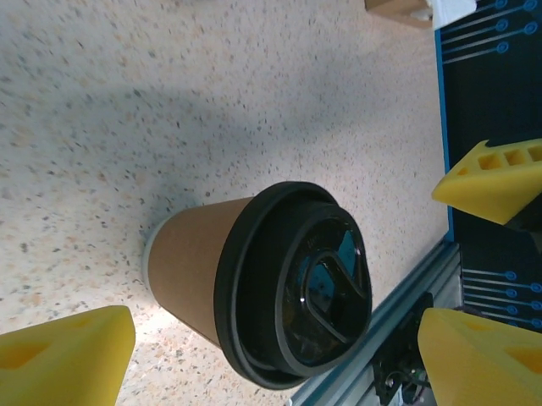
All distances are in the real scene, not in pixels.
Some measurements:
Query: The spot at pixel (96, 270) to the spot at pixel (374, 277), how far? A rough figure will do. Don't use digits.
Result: Thirty-two centimetres.
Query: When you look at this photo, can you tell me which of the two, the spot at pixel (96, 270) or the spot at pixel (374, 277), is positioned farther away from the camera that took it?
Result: The spot at pixel (374, 277).
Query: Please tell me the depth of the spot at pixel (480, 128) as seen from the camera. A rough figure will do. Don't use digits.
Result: Sixty-two centimetres.
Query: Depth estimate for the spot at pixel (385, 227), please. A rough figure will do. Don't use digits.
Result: Forty-two centimetres.
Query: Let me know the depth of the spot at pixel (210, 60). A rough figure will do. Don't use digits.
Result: Twenty-two centimetres.
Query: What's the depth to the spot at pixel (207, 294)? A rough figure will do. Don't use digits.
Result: Thirteen centimetres.
